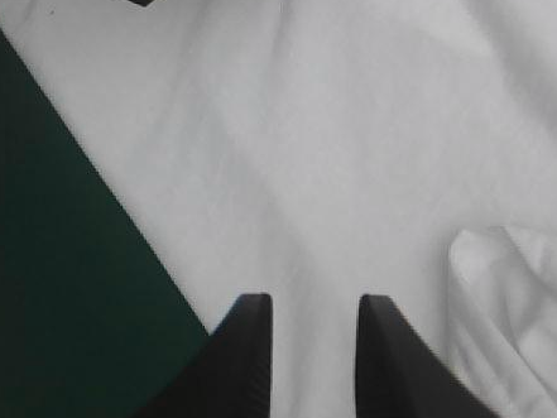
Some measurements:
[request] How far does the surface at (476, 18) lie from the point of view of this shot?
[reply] The surface at (476, 18) sits about 25.1 cm away.
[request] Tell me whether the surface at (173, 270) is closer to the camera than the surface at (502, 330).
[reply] No.
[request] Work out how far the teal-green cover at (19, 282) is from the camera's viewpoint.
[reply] It's roughly 34.9 cm from the lens.
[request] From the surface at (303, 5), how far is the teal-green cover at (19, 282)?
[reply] 21.1 cm
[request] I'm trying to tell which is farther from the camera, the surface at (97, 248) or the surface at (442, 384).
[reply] Probably the surface at (97, 248).
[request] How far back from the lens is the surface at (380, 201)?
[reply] The surface at (380, 201) sits about 26.4 cm away.
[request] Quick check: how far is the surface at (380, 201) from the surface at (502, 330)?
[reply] Straight line: 7.0 cm.
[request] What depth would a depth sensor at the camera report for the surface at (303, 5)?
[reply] I'd say 28.6 cm.
